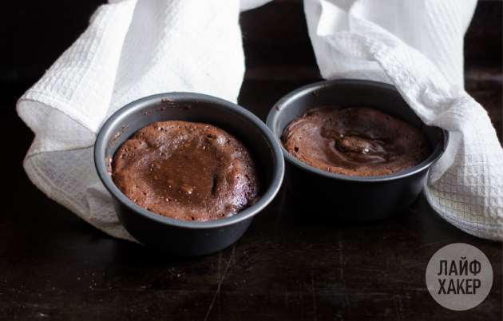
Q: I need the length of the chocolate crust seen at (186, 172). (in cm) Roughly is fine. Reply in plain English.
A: I'd guess 8 centimeters.
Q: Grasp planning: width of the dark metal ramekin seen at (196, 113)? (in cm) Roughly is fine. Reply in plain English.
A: 10 centimeters wide.
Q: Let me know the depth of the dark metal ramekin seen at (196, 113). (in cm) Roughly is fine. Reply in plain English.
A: It's about 49 centimeters away.
